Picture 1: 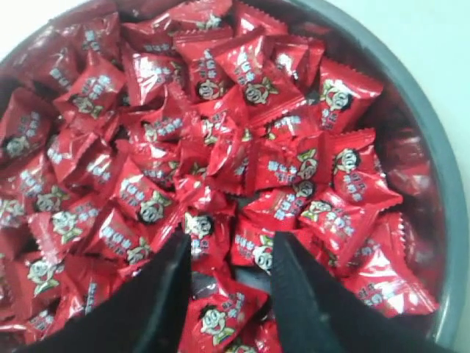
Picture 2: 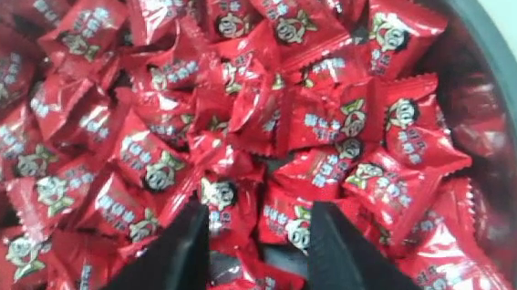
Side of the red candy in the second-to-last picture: right.
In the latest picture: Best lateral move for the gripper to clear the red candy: left.
